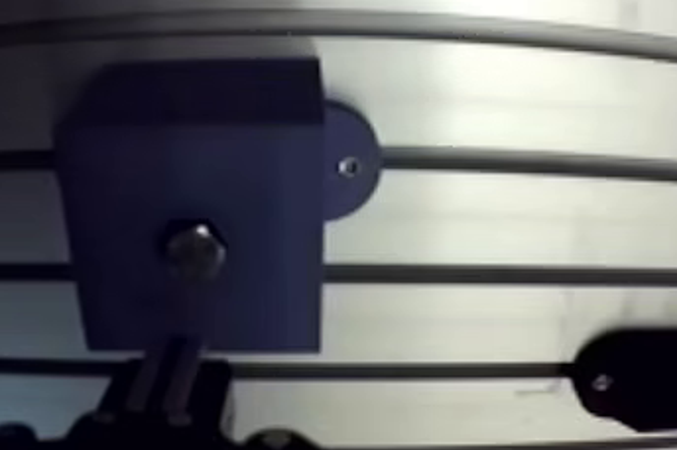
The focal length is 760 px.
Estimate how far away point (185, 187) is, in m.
0.204
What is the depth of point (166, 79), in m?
0.231
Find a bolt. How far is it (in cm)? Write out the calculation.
Position in the image: (191, 248)
Endpoints: (183, 227), (209, 280)
Span in pixels = √((209 − 183)² + (280 − 227)²) = 59 px
Actual span ≈ 1.7 cm
Depth = focal length × actual span / span in pixels = 760 × 1.7 / 59 = 21.9 cm
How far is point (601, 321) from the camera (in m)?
0.315
